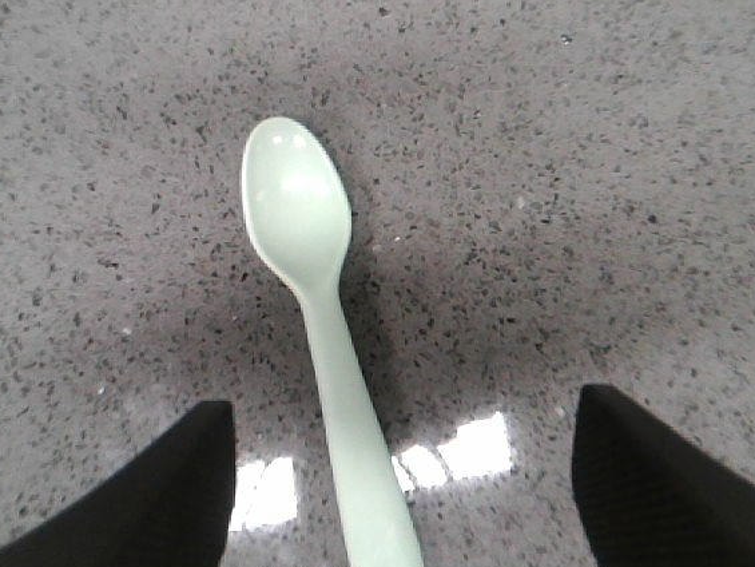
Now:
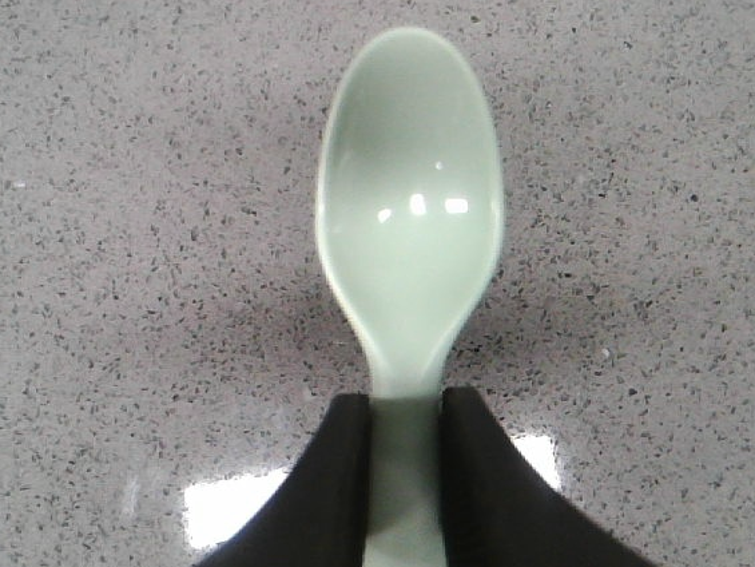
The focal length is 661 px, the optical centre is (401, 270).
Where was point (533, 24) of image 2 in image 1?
[454, 16]
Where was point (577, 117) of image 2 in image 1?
[512, 127]
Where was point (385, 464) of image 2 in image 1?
moved
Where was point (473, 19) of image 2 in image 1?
[381, 11]
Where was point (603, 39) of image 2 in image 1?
[537, 32]
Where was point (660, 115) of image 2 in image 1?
[608, 122]
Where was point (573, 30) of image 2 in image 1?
[502, 22]
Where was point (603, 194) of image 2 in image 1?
[546, 219]
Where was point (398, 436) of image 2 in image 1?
moved
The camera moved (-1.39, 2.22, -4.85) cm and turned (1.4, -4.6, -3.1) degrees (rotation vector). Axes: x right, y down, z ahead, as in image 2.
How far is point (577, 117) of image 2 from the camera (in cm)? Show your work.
Match in image 1: (512, 127)
Lens distortion: small
With the camera's turn undone = (512, 127) rotated by (-1.4, 4.6, 3.1) degrees = (574, 149)
Disparity in y = 149 − 117 = 32 px
Pixels from centre = 149 − 270 = -121 px
Depth = (focal length × move down − pixels from centre × move ahead) / disparity = (661 × 2.22 − (-121) × (-4.85)) / 32 = (1467.42 − 586.85) / 32 = 880.57 / 32 = 27.5 cm
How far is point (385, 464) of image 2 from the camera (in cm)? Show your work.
Match in image 1: it moved, so can't triangulate
Estimated depth ≈ 11.2 cm
